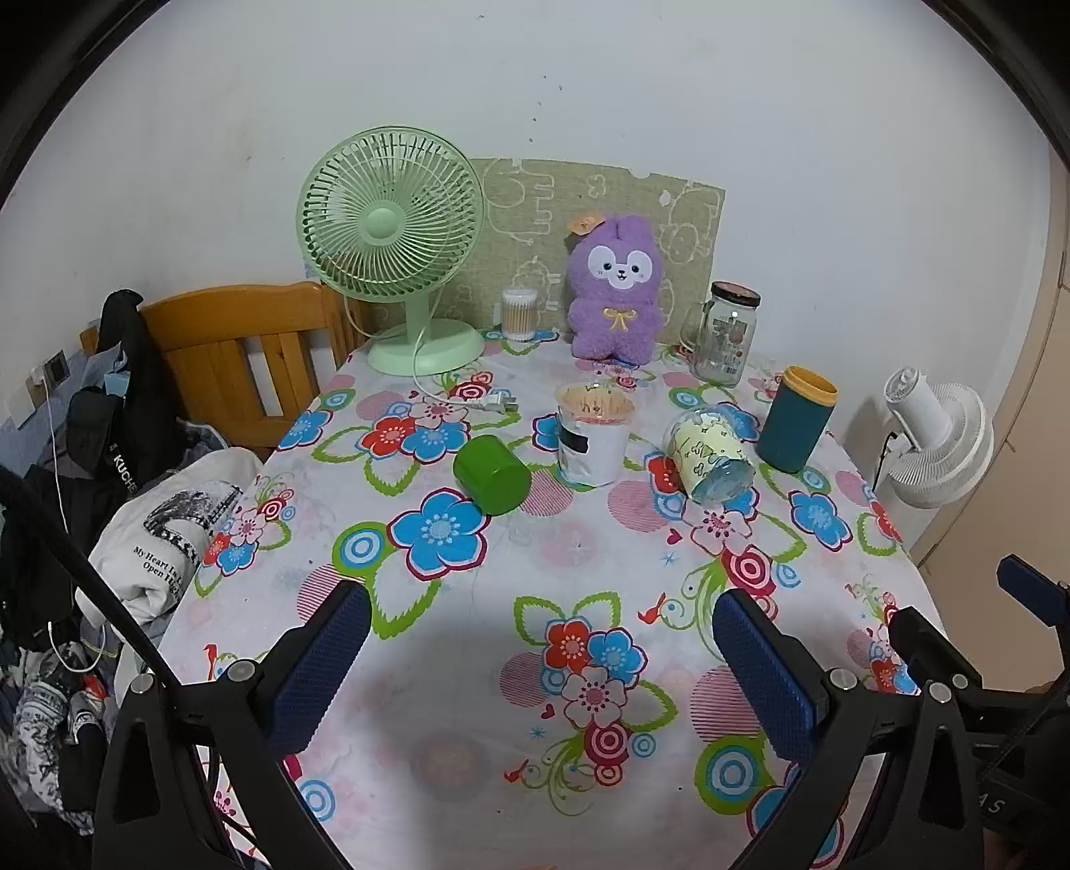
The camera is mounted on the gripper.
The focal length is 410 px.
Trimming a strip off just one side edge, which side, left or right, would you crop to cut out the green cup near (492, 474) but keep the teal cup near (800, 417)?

Left

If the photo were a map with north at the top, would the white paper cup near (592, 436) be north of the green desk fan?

No

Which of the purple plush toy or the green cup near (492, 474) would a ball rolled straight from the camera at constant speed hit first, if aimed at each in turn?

The green cup

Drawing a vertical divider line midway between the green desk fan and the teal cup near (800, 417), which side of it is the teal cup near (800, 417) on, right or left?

Right

